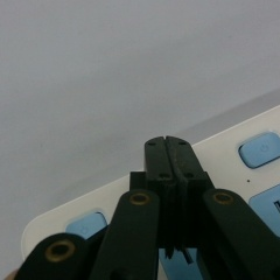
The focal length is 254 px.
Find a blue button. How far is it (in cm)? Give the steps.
Position in the image: (263, 149)
Edges: (255, 136), (268, 163)
Span in the image = √((268 − 255)² + (163 − 136)²) = 30 px
True span ≈ 1.2 cm
Distance from the camera = focal length × true span ÷ span in the image = 254 × 1.2 ÷ 30 = 10.2 cm
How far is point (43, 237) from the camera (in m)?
0.113
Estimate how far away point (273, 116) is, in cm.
11.5
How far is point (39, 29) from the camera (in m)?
0.196
